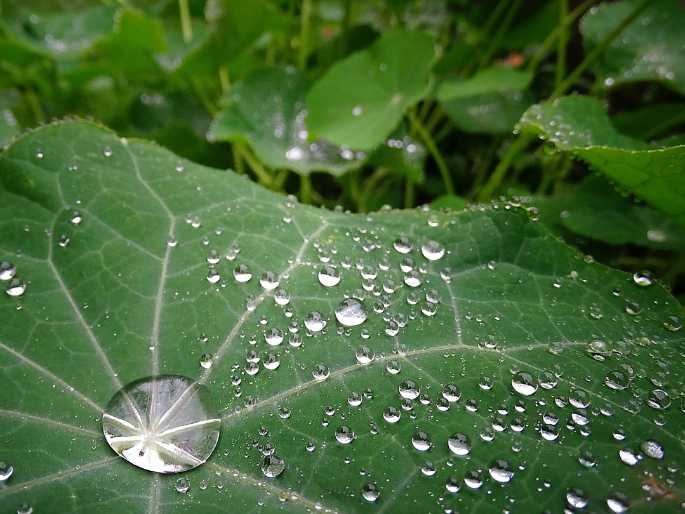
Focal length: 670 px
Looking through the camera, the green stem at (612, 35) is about 19.5 cm away.
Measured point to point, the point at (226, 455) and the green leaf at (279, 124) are 11.8 cm apart.
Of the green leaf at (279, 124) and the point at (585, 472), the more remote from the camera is the green leaf at (279, 124).
